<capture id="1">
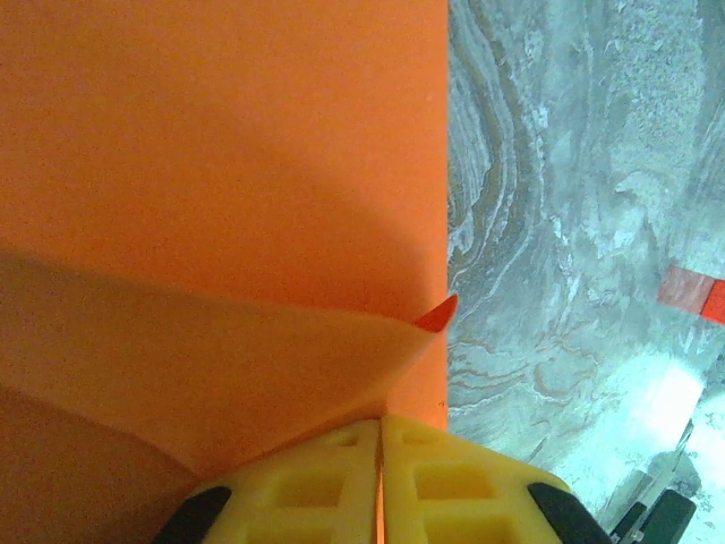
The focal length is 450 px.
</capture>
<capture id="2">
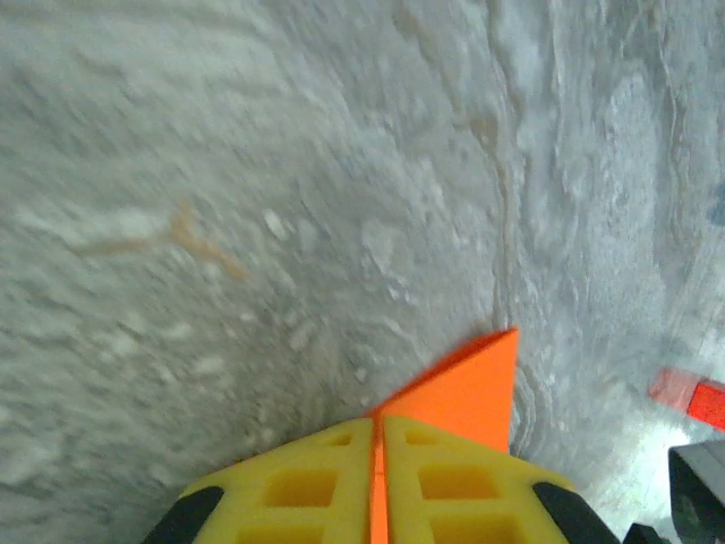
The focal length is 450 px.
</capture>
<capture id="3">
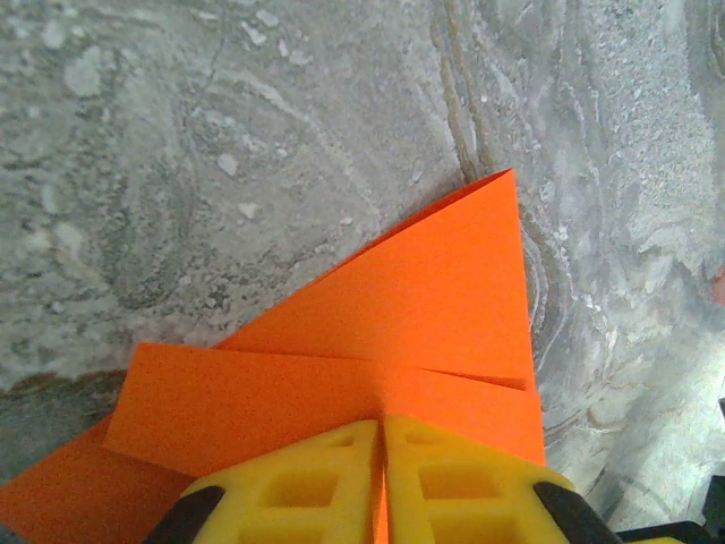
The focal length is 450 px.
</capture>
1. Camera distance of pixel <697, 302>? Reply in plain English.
About 21.8 cm.
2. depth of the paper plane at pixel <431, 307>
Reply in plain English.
I'd estimate 8.7 cm.
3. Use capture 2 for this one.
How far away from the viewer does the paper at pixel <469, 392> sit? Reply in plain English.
Looks like 11.3 cm.
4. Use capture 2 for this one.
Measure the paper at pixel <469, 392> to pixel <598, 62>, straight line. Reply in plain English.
9.1 cm
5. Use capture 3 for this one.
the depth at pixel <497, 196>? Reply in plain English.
9.3 cm.
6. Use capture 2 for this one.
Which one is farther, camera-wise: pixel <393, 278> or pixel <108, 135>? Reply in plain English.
Pixel <393, 278> sits farther back.
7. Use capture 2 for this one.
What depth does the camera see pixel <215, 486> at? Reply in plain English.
About 6.3 cm from the camera.
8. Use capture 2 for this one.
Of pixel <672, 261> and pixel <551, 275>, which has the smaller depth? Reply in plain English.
Pixel <551, 275>, it seems.
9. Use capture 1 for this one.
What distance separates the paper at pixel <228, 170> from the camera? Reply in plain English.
Close to 5.4 cm.
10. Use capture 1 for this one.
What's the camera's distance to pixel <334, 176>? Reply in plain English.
Looks like 6.4 cm.
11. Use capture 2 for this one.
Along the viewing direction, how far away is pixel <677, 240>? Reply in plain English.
Looks like 20.6 cm.
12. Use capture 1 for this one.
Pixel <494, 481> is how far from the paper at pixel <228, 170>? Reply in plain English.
Best guess: 5.6 cm.
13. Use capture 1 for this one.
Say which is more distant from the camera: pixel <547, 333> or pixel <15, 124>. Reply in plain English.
That's pixel <547, 333>.
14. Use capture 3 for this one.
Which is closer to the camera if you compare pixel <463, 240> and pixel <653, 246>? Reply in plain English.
Pixel <463, 240> is closer to the camera.
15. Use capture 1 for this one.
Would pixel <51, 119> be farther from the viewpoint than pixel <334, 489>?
nope
